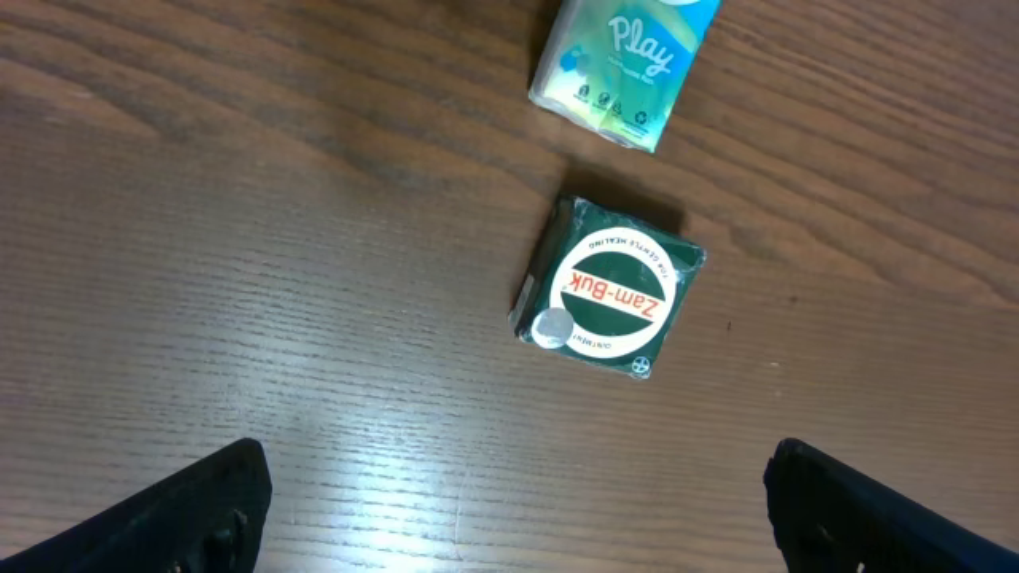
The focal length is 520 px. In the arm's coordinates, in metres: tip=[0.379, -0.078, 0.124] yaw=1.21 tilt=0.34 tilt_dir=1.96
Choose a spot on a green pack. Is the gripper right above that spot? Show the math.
Green pack: at (613, 269)
Where the gripper would land: (432, 298)
Gap right in the image ≈ 0.070 m
Gap up in the image ≈ 0.016 m
Image right, in the arm's axes = (cos(yaw), sin(yaw)) = (cos(1.21), sin(1.21)) = (0.353, 0.936)
Image up, in the arm's axes = (-sin(yaw), cos(yaw)) = (-0.936, 0.353)
Move = gap right · image right + gap up · image up = 0.070 · (0.353, 0.936) + 0.016 · (-0.936, 0.353) = (0.010, 0.071) m
Goal = tip + move = (0.379, -0.078) + (0.010, 0.071) = (0.389, -0.007) m
Length of the move = √(0.010² + 0.071²) = 0.072 m
Lined up (within 0.02 m)? 0.072 ≥ 0.02, so no
